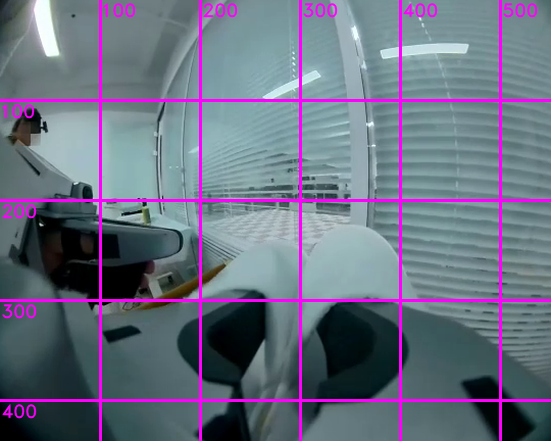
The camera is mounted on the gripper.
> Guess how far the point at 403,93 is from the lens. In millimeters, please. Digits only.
166
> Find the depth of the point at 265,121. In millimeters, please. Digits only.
402
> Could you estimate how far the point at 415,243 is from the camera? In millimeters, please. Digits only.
208
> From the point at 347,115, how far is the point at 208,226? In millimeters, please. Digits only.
786
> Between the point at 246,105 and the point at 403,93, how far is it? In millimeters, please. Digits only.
460
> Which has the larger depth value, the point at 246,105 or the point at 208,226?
point at 208,226
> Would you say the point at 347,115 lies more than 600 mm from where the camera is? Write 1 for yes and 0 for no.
0
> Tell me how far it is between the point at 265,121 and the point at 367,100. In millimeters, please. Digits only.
285
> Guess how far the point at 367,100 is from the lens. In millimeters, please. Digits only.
209
